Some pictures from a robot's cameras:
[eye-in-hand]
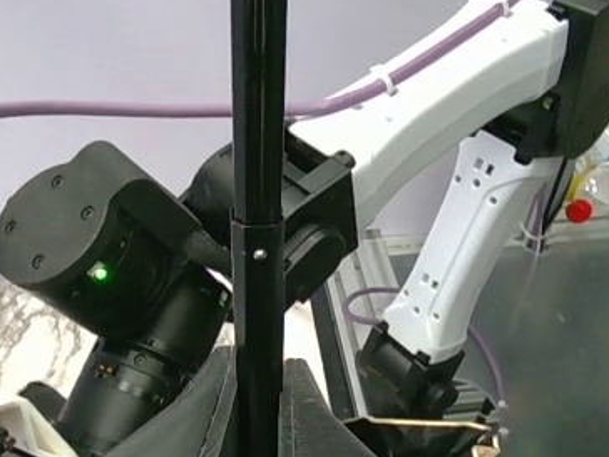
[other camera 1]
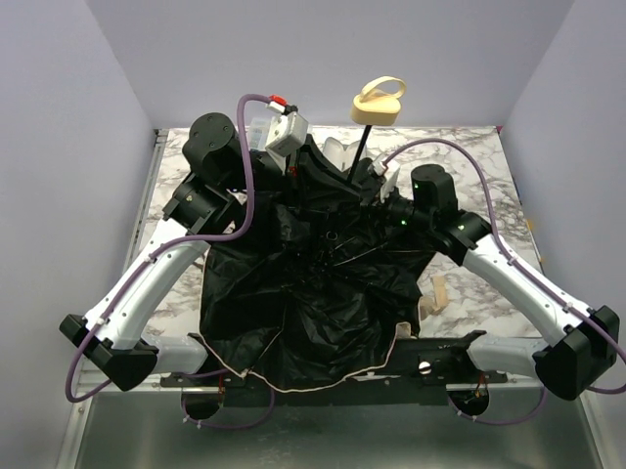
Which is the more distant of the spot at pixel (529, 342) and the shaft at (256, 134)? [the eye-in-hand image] the spot at pixel (529, 342)
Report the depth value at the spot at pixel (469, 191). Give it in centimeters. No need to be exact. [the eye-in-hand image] 50 centimeters
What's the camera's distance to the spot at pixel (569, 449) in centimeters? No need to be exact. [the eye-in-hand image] 66 centimeters
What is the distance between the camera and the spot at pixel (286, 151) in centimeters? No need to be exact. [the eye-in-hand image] 35 centimeters
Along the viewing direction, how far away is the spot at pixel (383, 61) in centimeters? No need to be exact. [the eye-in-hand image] 75 centimeters
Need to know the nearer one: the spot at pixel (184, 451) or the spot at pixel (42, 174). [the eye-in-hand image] the spot at pixel (184, 451)
